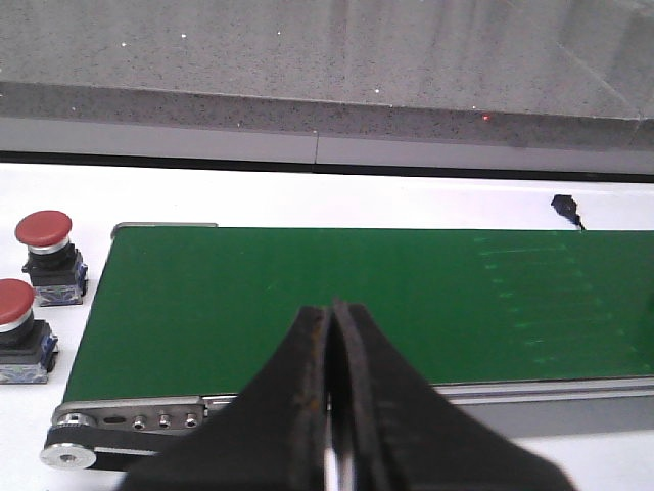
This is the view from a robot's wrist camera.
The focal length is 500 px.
What's the depth to the surface at <616, 141> (centimeters)? Just the number. 60.3
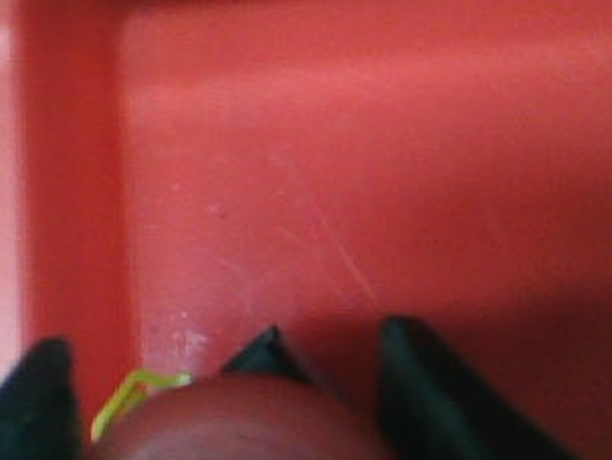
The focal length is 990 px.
What's the depth to the surface at <390, 255> (centimeters)? Just the number. 18.0
